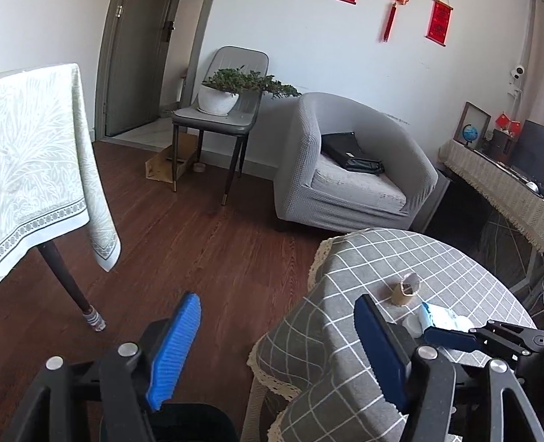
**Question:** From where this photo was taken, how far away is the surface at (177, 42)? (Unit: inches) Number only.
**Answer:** 85.8

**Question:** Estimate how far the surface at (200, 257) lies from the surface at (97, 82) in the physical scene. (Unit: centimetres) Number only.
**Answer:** 175.2

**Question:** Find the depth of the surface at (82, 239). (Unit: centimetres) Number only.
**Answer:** 94.9

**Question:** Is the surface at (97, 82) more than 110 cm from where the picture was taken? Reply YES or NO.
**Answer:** YES

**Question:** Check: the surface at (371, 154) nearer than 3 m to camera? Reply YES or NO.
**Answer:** YES

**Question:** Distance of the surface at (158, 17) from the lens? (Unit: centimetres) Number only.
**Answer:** 180.9

